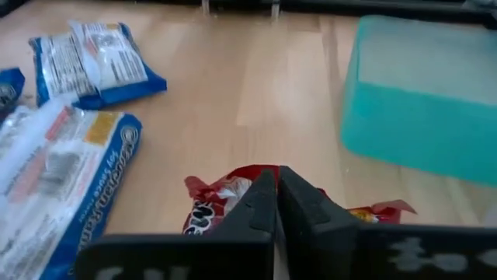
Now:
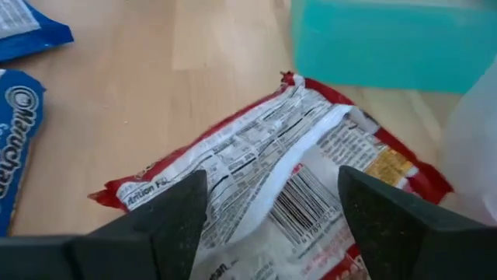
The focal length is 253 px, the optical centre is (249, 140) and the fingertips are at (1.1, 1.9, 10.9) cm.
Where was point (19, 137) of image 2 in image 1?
[122, 163]
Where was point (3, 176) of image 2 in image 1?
[109, 191]
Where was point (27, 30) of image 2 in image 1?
[139, 81]
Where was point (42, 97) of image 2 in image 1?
[140, 133]
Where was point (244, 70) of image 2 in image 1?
[294, 132]
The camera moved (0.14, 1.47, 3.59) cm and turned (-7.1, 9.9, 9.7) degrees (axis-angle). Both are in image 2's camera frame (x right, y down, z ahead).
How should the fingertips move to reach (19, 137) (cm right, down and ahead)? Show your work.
Same point in image 1: (122, 163)
Lens distortion: small
With the camera's turn undone = (122, 163) rotated by (7.1, -9.9, -9.7) degrees = (67, 160)
Disparity in x = 67 - 19 = 48 px
Pixels from centre = 67 - 249 = -182 px
Depth = (focal length × move right - pixels from centre × move ahead) / disparity = (253 × 0.14 - (-182) × 3.59) / 48 = (35.42 - (-653.38)) / 48 = 688.8 / 48 = 14.3 cm
Right of the camera ≈ -13.2 cm
Down from the camera ≈ -0.2 cm
Offset = (right, down, depth) - fingertips = (-13.2, -0.2, 14.3) - (1.1, 1.9, 10.9) = (-14.3, -2.1, 3.4) cm
Is that point where the fingertips would close? no
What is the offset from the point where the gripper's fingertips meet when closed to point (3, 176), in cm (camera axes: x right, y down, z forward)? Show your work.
Same point in image 1: (109, 191)
Lens distortion: small
With the camera's turn undone = (109, 191) rotated by (7.1, -9.9, -9.7) degrees = (59, 192)
Disparity in x = 59 - 3 = 56 px
Pixels from centre = 59 - 249 = -190 px
Depth = (focal length × move right - pixels from centre × move ahead) / disparity = (253 × 0.14 - (-190) × 3.59) / 56 = (35.42 - (-682.1)) / 56 = 717.52 / 56 = 12.8 cm
Right of the camera ≈ -12.6 cm
Down from the camera ≈ 1.8 cm
Offset = (right, down, depth) - fingertips = (-12.6, 1.8, 12.8) - (1.1, 1.9, 10.9) = (-13.7, -0.1, 1.9) cm
Is that point where the fingertips would close? no
